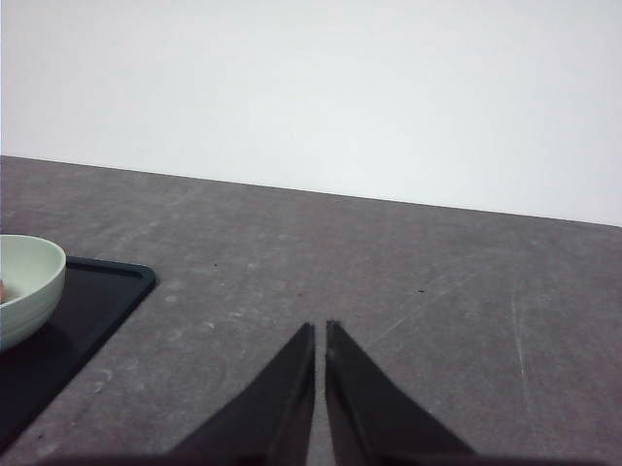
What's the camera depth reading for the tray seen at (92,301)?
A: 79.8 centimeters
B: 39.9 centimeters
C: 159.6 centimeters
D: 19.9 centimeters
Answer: B
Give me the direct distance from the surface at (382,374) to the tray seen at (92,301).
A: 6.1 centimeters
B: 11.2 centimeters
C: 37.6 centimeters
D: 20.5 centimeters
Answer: C
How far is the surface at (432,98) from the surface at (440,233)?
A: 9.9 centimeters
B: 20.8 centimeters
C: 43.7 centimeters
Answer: B
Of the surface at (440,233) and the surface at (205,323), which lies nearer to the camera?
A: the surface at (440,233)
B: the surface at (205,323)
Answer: B
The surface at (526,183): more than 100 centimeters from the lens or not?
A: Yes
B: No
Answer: B
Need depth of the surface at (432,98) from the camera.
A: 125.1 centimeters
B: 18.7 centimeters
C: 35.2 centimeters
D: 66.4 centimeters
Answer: D
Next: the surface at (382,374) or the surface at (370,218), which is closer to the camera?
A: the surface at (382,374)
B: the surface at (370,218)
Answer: A
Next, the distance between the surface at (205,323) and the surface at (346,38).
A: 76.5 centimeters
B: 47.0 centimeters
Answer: B
